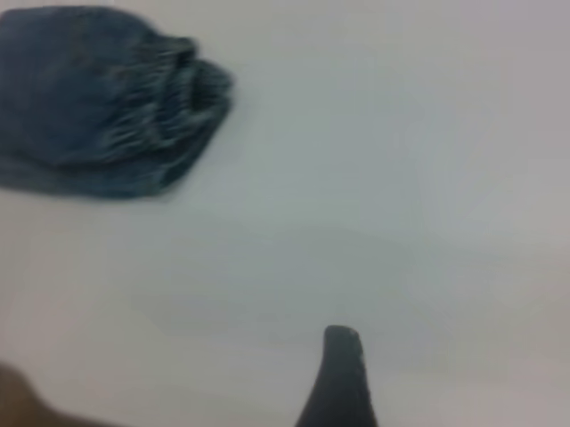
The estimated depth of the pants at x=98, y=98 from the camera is 47.4 centimetres.
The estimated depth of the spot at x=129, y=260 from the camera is 45.3 centimetres.
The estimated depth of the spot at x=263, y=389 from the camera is 40.0 centimetres.
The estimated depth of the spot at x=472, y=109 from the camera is 54.4 centimetres.
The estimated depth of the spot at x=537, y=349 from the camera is 41.4 centimetres.
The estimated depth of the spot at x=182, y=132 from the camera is 46.9 centimetres.
